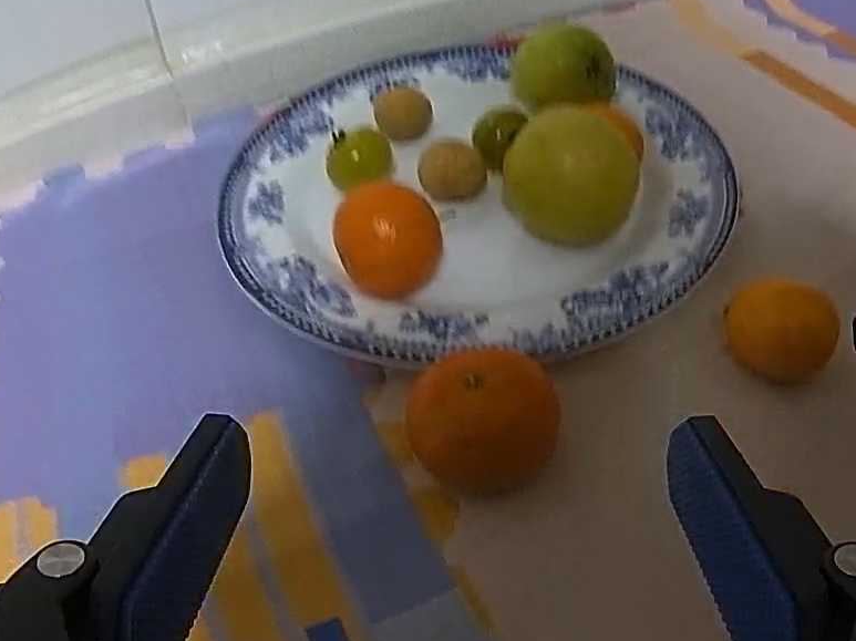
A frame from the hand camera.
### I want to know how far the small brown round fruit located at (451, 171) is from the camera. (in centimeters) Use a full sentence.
The small brown round fruit located at (451, 171) sits 27.3 centimeters from the camera.

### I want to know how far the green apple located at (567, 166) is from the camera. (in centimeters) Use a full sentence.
The green apple located at (567, 166) sits 23.2 centimeters from the camera.

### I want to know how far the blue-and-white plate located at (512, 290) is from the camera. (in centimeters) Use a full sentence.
The blue-and-white plate located at (512, 290) sits 23.9 centimeters from the camera.

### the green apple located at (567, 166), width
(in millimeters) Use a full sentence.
The green apple located at (567, 166) measures 48 millimeters across.

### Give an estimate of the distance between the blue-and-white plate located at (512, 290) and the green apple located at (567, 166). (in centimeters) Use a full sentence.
The green apple located at (567, 166) lies at a distance from the blue-and-white plate located at (512, 290) of about 4.8 centimeters.

